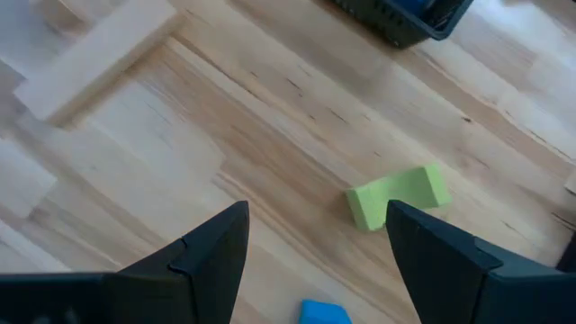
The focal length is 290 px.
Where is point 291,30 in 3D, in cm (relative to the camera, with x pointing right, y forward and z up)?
(-0.1, 23.0, 10.6)

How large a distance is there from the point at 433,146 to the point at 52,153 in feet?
0.940

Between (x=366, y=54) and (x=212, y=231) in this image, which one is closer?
(x=212, y=231)

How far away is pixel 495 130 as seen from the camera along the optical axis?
0.769 feet

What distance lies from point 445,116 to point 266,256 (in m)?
0.178

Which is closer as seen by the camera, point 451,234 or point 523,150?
point 451,234

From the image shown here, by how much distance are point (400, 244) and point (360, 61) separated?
0.177 m

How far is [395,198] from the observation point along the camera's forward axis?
0.205 metres

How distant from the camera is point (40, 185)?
0.207 metres

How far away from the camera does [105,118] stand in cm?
21.4

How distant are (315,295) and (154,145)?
0.533 feet

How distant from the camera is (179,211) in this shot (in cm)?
21.2

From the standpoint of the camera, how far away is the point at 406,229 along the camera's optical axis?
0.291 feet

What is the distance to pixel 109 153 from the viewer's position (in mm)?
212

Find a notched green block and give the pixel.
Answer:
[396, 197]

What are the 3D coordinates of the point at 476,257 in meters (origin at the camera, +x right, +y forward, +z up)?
(0.040, 0.063, -0.021)

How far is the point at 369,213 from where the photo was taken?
19.3 centimetres

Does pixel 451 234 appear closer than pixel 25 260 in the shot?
Yes
